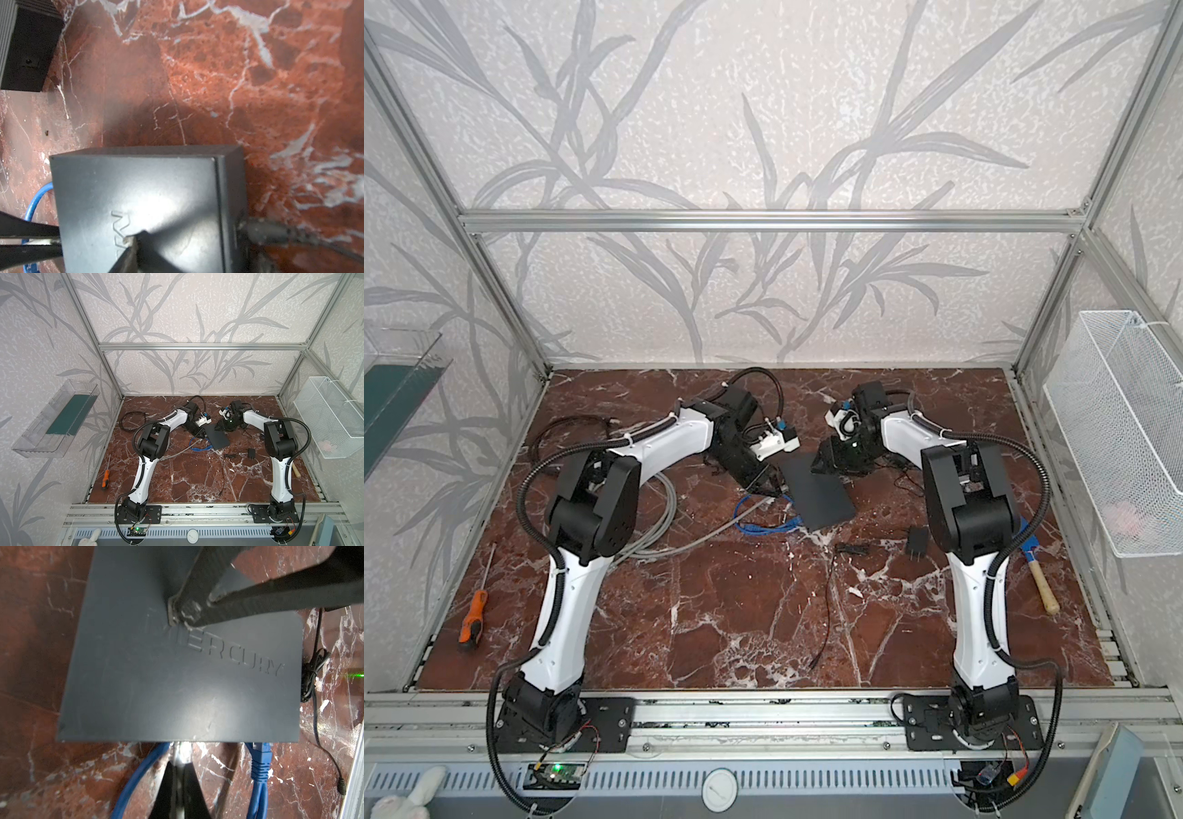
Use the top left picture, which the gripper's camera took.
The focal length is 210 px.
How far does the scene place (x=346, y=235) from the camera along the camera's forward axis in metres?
0.075

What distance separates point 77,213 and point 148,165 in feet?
0.187

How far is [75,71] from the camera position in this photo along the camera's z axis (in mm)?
158

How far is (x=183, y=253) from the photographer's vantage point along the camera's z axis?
83 millimetres

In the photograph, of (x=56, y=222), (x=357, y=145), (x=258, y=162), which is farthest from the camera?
(x=56, y=222)

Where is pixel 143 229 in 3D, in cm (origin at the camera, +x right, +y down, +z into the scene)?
(-1.6, 3.7, 9.2)

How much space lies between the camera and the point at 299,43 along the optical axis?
0.247 feet

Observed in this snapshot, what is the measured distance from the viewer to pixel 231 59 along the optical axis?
9.1 centimetres

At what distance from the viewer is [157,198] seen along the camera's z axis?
8.6cm

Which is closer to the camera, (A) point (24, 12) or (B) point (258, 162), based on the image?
(B) point (258, 162)

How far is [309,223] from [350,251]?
0.015m

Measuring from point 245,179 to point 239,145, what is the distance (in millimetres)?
14

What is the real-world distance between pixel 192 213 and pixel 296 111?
0.171ft

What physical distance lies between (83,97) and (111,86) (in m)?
0.031

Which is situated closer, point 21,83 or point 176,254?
point 176,254

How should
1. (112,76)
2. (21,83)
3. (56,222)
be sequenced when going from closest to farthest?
(112,76)
(21,83)
(56,222)

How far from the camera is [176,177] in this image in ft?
0.263

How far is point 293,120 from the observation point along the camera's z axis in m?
0.080

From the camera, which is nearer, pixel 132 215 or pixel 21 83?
pixel 132 215

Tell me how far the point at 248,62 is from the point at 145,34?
6.0 centimetres

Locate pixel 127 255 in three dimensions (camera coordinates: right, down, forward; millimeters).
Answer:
(-21, 44, 88)

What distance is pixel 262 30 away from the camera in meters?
0.082

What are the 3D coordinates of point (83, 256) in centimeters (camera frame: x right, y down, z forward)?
(-5.2, 6.0, 11.8)
